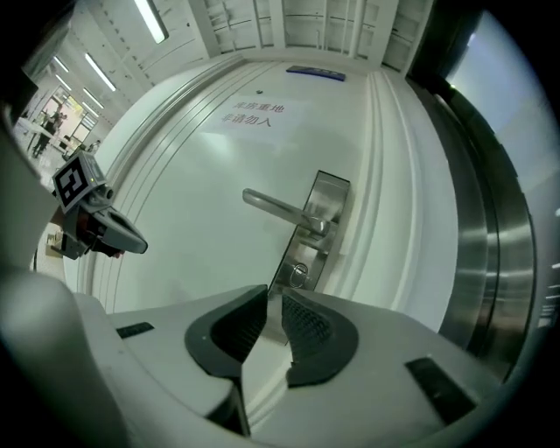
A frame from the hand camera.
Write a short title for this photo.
Robot gripper facing a closed door
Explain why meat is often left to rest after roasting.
Resting lets the juices settle back through the meat, so less runs out when it is carved.
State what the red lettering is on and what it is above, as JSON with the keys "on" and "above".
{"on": "white door", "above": "door handle"}
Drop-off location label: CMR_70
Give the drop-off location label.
The drop-off location label is CMR_70.
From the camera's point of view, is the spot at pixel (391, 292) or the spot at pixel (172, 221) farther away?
The spot at pixel (172, 221) is further away.
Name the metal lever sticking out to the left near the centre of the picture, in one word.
Handle
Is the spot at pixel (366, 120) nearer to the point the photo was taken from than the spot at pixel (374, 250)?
no
